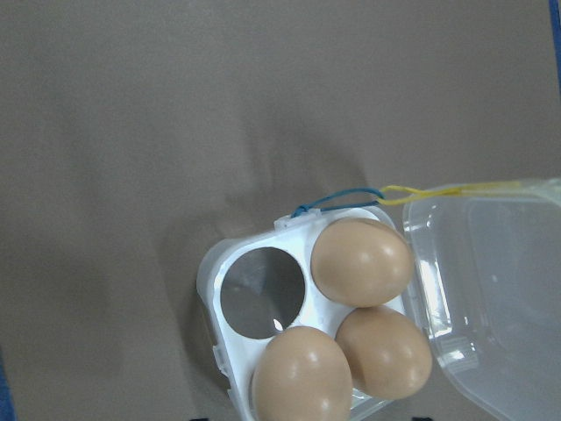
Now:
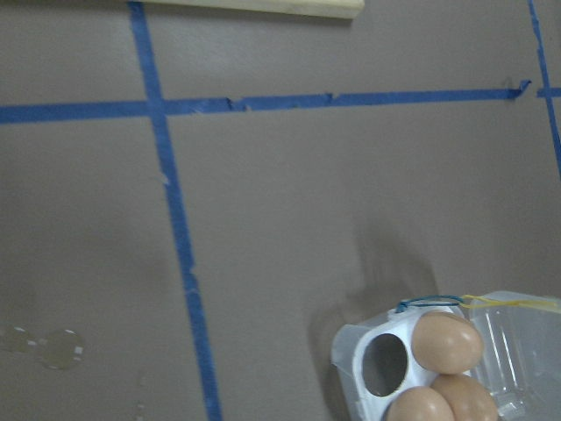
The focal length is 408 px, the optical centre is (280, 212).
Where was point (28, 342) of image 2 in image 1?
out of view
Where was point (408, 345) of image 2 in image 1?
[305, 265]
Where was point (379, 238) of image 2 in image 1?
[281, 118]
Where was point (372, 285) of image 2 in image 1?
[268, 185]
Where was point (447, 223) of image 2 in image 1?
[389, 105]
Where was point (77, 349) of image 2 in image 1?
out of view
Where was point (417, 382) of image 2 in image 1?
[318, 320]
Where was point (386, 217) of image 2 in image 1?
[292, 88]
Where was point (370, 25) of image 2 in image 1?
out of view
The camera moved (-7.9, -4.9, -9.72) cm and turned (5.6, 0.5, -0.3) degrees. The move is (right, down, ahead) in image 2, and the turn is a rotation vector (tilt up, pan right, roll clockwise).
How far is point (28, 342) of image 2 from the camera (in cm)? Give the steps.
In image 1: out of view, so can't triangulate
Depth by eye ~ 22.0 cm
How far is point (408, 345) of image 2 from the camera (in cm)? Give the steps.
In image 1: (305, 265)
Lens distortion: small
Corrected for the turn = (305, 265) rotated by (-5.6, -0.5, 0.3) degrees = (301, 306)
Parallax in x = 301 - 408 = -107 px
Pixels from centre = 301 - 280 = 21 px
Depth = (focal length * move right - pixels from centre * move ahead) / parallax = (408 * (-7.9) - 21 * (-9.72)) / (-107) = (-3223.2 - (-204.12)) / (-107) = -3019.08 / (-107) = 28.2 cm
